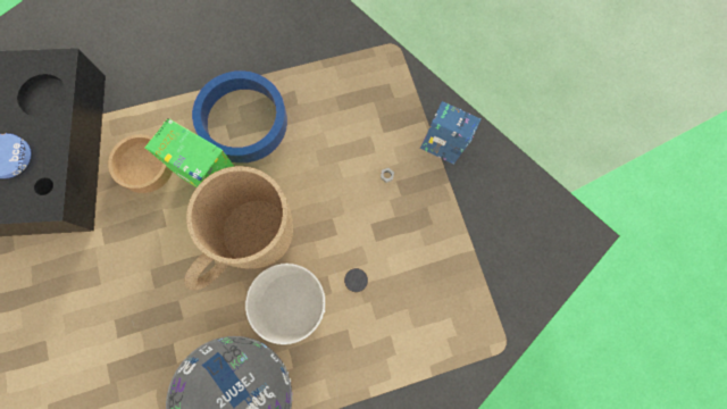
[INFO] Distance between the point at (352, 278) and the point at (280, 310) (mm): 76
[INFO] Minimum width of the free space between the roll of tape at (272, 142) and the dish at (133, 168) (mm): 35
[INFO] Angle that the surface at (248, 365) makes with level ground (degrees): 0
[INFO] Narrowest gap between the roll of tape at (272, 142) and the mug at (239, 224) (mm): 37
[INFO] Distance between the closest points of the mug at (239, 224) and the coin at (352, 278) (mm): 62
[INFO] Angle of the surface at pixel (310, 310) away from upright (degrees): 90
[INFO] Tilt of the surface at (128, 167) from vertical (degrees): 90
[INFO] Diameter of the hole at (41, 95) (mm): 44
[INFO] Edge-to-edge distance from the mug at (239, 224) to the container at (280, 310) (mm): 6
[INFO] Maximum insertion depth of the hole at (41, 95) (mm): 8
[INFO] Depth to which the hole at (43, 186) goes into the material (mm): 20
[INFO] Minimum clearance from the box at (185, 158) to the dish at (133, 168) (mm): 9
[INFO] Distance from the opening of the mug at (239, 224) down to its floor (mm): 83
